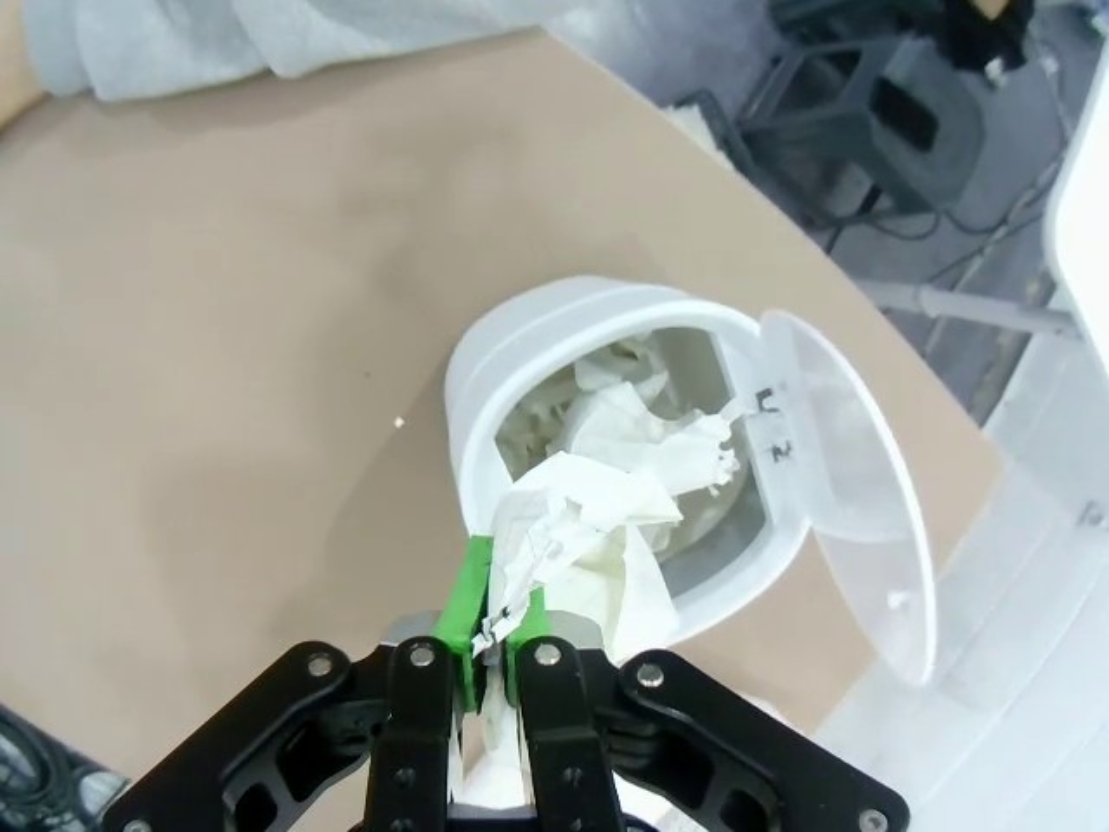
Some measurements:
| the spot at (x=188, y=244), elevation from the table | 0.0 inches |
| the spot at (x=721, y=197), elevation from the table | 0.0 inches |
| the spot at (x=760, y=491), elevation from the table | 4.8 inches |
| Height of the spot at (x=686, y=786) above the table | 10.4 inches |
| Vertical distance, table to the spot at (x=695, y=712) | 10.3 inches |
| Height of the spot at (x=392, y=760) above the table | 10.4 inches |
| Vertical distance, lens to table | 12.9 inches |
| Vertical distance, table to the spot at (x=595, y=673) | 9.7 inches |
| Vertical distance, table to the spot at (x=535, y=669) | 9.7 inches |
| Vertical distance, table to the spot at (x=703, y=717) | 10.3 inches |
